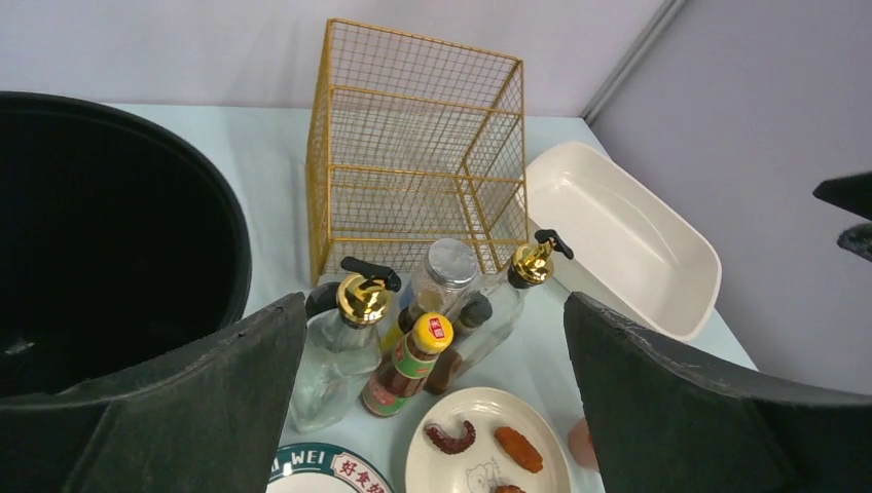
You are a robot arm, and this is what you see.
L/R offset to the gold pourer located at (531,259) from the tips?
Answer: 7cm right
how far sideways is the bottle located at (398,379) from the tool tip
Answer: 4cm left
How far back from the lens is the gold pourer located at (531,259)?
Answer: Roughly 35cm
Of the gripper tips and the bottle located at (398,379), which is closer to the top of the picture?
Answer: The gripper tips
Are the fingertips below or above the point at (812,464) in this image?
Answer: Above
